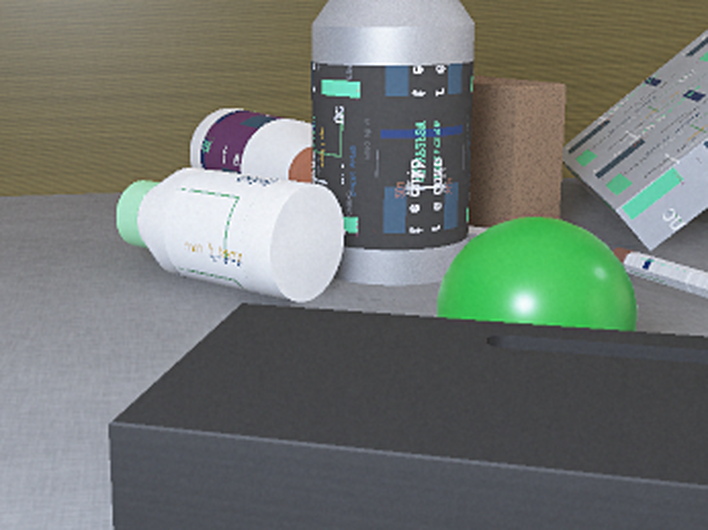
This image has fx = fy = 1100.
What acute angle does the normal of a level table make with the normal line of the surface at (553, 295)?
63 degrees
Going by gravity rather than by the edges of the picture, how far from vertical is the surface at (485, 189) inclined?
0 degrees
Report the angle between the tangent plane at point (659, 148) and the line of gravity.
49 degrees
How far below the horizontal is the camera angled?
14 degrees
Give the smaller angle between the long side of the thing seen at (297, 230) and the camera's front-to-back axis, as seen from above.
54 degrees
